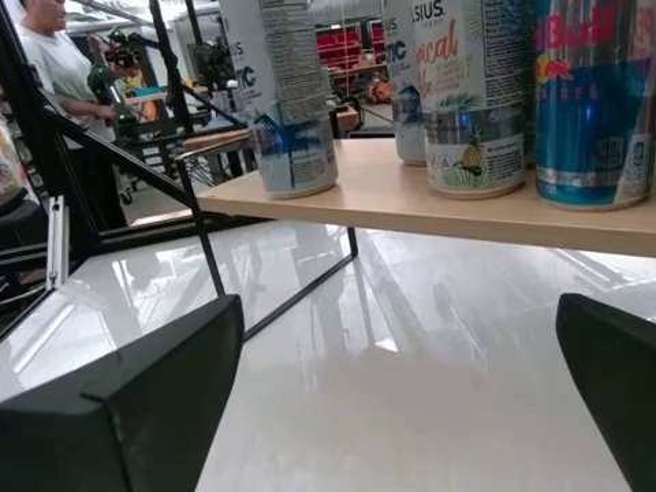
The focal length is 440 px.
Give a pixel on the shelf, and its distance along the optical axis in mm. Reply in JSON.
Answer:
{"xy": [498, 217], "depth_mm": 216}

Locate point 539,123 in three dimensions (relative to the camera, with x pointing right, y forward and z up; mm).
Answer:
(104, 209, 60)

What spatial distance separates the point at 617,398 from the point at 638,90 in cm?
15.9

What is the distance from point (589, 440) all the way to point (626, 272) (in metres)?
0.221

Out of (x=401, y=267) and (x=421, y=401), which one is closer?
(x=421, y=401)

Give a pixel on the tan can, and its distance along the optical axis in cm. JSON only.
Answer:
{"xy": [479, 94], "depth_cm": 22.0}

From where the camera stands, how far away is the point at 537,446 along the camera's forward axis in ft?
0.874

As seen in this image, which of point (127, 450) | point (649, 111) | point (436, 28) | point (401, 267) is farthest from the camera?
point (401, 267)

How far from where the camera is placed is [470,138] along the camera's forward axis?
231 millimetres

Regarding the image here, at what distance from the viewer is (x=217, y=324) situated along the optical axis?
9.2 cm

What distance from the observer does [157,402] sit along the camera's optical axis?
7.1 centimetres

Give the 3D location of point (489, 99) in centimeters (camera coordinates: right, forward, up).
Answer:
(8.3, 22.1, 7.6)

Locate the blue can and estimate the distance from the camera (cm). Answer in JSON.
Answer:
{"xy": [591, 101], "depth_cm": 18.4}

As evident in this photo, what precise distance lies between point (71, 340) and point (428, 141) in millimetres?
454

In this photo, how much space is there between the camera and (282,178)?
0.311 meters

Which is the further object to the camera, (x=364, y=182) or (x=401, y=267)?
(x=401, y=267)

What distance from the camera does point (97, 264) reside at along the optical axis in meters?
0.719

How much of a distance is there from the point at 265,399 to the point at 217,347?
284 millimetres

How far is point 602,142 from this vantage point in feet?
0.620

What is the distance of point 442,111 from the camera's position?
0.767 feet
